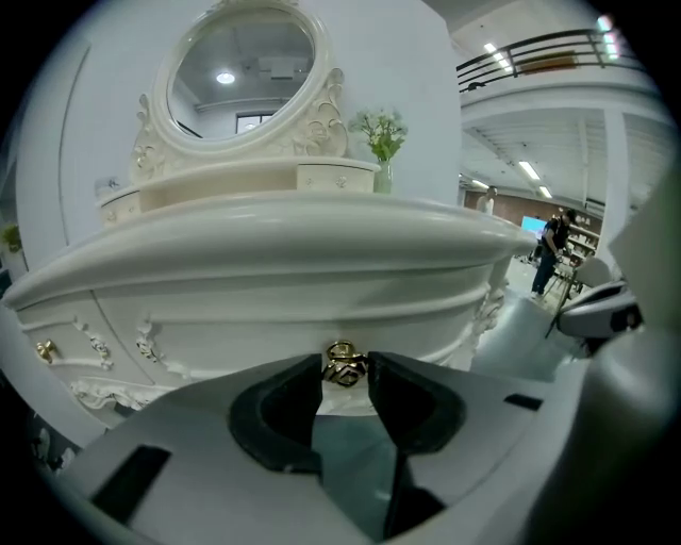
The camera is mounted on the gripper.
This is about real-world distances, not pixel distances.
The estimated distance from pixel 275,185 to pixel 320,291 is 32.6 centimeters.
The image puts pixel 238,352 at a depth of 9.3 centimeters.
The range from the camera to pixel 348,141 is 37.3 centimeters.
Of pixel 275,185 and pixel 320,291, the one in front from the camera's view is pixel 320,291.
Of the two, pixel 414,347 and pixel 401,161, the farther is pixel 401,161.
